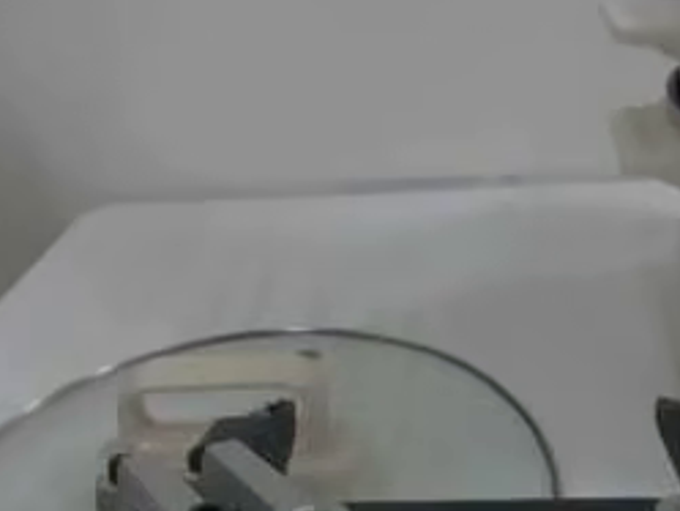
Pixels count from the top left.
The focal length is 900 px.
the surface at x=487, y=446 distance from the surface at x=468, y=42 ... 14.5 inches.
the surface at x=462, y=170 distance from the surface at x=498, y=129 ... 1.8 inches.
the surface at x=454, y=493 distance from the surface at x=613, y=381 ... 4.7 inches.
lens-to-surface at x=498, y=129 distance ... 28.1 inches.
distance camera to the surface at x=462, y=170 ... 28.9 inches.
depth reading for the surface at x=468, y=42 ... 27.0 inches.
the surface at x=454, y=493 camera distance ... 15.6 inches.
